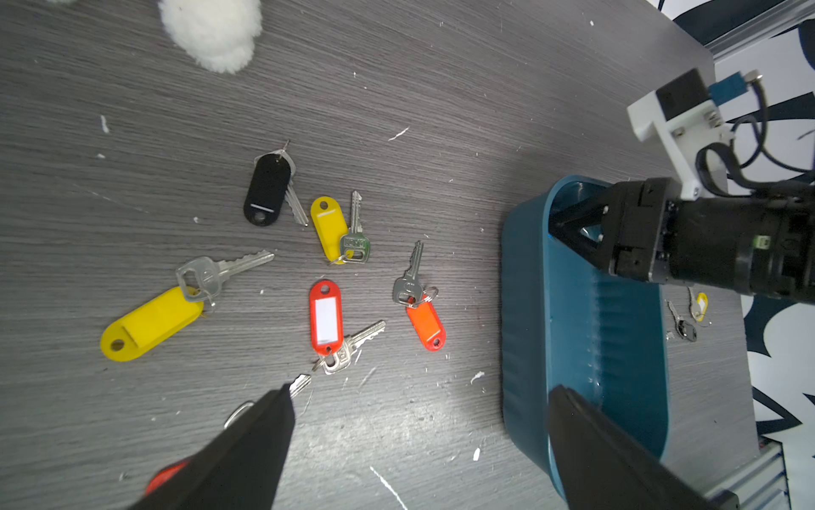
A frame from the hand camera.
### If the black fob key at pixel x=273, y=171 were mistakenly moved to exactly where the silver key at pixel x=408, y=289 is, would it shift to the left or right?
right

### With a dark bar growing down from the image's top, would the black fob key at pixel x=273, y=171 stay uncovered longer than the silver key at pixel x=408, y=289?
no

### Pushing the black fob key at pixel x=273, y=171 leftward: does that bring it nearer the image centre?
no

